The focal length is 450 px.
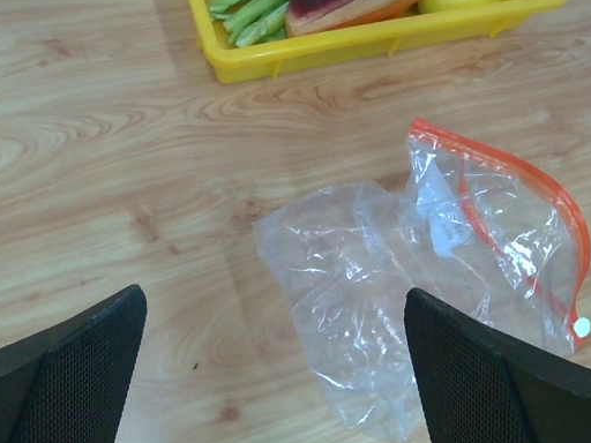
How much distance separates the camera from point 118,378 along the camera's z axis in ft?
0.39

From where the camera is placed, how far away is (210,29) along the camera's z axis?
36.3 cm

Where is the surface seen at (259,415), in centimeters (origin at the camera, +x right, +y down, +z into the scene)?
(-3.0, 15.7, 35.7)

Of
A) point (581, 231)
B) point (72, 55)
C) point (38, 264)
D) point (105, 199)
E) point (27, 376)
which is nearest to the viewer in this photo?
point (27, 376)

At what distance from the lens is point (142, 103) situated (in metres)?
0.40

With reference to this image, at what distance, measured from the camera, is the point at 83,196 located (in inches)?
14.54

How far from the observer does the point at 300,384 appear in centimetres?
37.0

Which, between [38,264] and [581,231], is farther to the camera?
[38,264]

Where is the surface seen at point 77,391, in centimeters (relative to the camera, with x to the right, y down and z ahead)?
(-4.8, 3.8, 9.5)

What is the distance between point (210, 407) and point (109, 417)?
257mm

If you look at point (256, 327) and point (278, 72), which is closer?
point (256, 327)

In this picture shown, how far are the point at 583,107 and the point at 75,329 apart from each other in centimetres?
56.9

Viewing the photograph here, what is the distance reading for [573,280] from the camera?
285 millimetres

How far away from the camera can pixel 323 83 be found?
1.459 ft

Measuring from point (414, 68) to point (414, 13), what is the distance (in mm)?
53

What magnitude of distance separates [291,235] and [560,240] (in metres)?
0.20

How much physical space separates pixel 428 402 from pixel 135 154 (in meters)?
0.34

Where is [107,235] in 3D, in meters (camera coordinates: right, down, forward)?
(-0.155, 0.012, 0.366)

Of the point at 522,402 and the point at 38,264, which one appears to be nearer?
the point at 522,402

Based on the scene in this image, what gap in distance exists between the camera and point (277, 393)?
36.4 cm

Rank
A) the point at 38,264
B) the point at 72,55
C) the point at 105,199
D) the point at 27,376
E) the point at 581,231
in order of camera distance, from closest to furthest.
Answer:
the point at 27,376 < the point at 581,231 < the point at 38,264 < the point at 105,199 < the point at 72,55

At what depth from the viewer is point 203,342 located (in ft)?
1.19

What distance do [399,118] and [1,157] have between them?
361 millimetres
